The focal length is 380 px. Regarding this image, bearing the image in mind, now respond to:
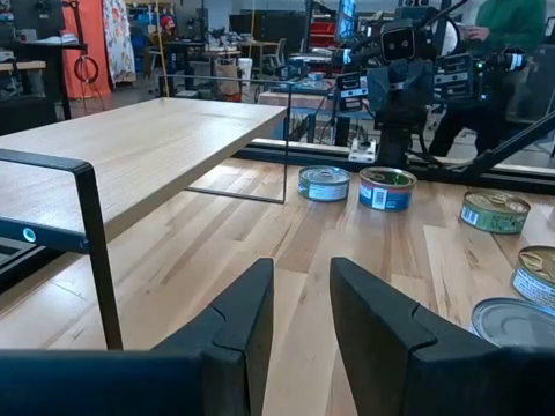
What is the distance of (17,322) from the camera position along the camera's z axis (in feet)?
1.06

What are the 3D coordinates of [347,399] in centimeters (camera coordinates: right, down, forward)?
(5.0, 13.7, 26.7)

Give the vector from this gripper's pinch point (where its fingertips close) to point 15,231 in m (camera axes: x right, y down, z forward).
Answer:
(-0.142, -0.008, 0.077)

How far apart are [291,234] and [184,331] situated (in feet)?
1.42

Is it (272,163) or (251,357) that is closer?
(251,357)

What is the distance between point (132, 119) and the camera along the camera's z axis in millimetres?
424

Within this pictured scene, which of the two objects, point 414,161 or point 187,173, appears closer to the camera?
point 187,173

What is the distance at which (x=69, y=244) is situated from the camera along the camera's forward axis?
182 millimetres

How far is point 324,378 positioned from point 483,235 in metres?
0.34

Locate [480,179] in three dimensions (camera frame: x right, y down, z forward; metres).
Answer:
(0.363, -0.051, 0.672)

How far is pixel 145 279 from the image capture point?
1.281ft

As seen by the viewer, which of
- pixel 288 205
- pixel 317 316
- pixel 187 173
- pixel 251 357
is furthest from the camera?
pixel 288 205

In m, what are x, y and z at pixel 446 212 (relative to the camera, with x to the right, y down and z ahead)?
(0.258, 0.006, 0.572)

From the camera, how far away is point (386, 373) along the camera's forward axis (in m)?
0.07

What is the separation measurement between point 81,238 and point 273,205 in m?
0.41

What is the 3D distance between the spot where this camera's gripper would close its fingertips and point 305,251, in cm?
34.7

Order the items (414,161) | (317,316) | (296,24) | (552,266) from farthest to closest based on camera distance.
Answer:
(296,24), (414,161), (552,266), (317,316)

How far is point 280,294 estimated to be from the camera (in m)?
0.38

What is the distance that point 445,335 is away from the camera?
0.06m

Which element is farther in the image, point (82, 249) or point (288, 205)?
point (288, 205)

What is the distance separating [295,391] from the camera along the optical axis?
10.69 inches

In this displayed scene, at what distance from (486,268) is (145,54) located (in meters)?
5.19

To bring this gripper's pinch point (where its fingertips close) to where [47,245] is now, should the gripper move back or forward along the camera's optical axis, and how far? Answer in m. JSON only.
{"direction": "forward", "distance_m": 0.075}

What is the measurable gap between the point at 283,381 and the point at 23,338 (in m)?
0.22

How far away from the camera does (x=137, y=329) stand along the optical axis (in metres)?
0.32

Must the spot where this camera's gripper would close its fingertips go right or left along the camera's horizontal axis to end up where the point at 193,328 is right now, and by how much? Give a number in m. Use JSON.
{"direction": "left", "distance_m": 0.023}

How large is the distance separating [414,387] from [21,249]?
0.47m
